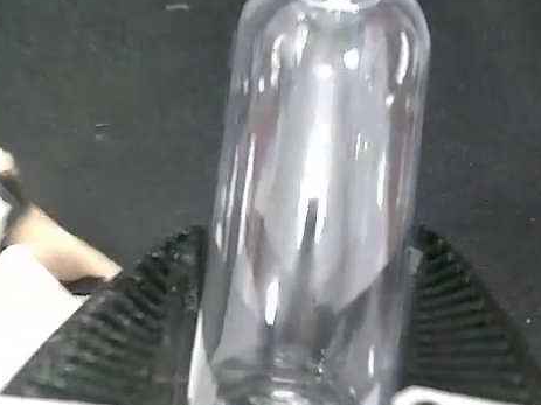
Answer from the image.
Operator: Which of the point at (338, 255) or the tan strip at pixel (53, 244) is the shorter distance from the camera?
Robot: point at (338, 255)
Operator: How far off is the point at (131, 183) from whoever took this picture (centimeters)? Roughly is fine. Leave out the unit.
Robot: 18
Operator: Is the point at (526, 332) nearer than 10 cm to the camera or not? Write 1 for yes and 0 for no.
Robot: 0
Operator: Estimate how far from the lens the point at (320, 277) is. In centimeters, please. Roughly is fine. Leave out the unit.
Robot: 11
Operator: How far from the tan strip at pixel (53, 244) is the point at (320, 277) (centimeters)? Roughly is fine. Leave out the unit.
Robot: 14
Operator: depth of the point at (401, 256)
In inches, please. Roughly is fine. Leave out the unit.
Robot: 5
